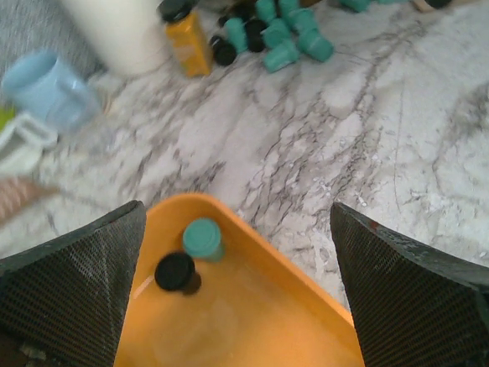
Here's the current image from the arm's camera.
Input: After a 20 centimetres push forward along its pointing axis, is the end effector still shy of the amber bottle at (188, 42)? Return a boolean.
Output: true
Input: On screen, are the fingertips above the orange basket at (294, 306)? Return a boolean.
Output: True.
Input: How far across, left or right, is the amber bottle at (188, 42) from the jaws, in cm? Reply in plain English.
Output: In the left-right direction, the amber bottle at (188, 42) is displaced from the claw by 6.2 centimetres left.
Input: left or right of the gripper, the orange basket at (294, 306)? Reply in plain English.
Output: In this image, the orange basket at (294, 306) sits on the gripper's right.
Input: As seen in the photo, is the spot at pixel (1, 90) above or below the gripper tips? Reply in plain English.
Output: The spot at pixel (1, 90) appears above the gripper tips in the photo.
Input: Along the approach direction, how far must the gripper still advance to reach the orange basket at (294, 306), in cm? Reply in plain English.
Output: The along-axis distance from the fingertips to the orange basket at (294, 306) works out to 0.5 centimetres.
